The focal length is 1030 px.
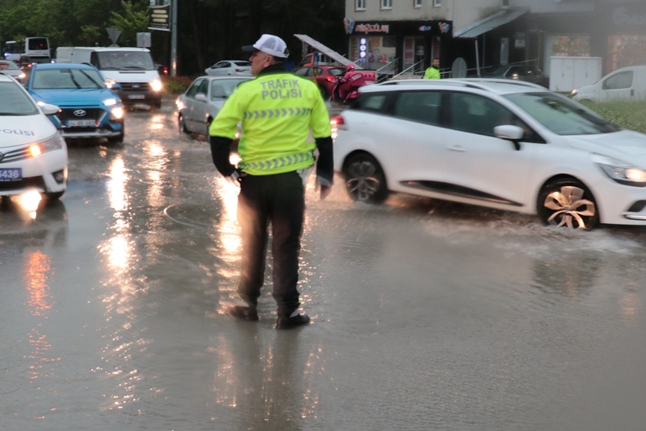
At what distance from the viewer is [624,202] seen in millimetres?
9975

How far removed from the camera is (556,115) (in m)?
11.1

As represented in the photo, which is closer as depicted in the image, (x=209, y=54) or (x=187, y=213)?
(x=187, y=213)

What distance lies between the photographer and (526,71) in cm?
3652

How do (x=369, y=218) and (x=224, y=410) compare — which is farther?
(x=369, y=218)

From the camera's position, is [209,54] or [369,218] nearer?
[369,218]

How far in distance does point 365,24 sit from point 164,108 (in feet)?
79.1

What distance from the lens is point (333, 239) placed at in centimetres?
988

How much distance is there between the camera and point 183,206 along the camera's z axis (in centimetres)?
1193

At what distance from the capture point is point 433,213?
37.9 feet

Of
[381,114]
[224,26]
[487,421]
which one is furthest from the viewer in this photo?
[224,26]

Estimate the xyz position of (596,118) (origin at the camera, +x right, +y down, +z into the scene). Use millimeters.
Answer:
(3002, -1065, 11379)

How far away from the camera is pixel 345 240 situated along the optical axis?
32.3 ft

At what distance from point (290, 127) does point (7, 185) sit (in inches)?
226

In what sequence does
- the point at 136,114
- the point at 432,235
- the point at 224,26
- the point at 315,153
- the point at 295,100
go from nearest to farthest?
the point at 295,100
the point at 315,153
the point at 432,235
the point at 136,114
the point at 224,26

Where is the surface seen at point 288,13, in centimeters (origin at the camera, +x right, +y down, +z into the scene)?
(-202, -1185, 6042)

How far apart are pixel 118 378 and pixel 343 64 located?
3608cm

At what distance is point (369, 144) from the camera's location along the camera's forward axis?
11985 mm

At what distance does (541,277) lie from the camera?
8.26m

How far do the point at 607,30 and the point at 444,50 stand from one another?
36.6 ft

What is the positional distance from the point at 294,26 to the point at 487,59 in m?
16.0

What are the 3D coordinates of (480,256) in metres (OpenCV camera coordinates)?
(1.38, 0.36, 9.12)

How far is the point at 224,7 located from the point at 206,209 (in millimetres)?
49655
